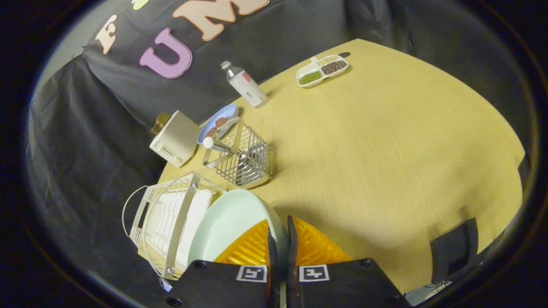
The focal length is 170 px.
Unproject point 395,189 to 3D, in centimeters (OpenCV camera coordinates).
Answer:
(13.7, 4.7, 15.9)

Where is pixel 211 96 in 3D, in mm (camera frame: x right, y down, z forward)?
(-358, -369, 889)

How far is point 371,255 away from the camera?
12.7cm

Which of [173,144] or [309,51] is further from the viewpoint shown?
[309,51]

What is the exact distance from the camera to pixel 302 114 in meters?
0.358

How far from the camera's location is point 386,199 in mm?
159

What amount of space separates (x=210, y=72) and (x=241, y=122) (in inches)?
27.97

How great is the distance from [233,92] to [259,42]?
0.343m

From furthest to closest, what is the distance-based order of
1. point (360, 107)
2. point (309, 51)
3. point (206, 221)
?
point (309, 51) → point (360, 107) → point (206, 221)

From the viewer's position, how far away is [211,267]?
65mm

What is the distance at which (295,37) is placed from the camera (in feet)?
1.909

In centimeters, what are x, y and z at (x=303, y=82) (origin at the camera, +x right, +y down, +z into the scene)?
(7.7, -21.9, 42.4)

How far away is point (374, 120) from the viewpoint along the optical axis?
23.5cm

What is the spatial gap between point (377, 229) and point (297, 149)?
197mm

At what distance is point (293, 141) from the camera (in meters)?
0.320

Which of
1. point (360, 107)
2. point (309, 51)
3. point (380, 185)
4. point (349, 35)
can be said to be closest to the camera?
point (380, 185)

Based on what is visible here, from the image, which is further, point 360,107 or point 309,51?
point 309,51

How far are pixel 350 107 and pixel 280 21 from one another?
59.7cm

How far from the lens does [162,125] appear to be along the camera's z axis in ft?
1.937

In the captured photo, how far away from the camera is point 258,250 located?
0.303 ft

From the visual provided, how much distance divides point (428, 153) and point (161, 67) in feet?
3.724

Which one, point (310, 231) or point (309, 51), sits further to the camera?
point (309, 51)

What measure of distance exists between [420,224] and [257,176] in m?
0.244
